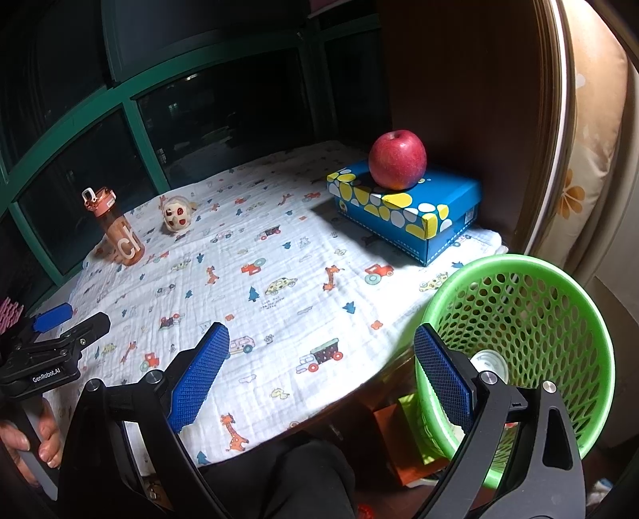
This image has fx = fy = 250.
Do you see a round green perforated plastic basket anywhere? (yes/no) Yes.
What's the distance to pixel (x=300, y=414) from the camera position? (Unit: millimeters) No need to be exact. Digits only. 213
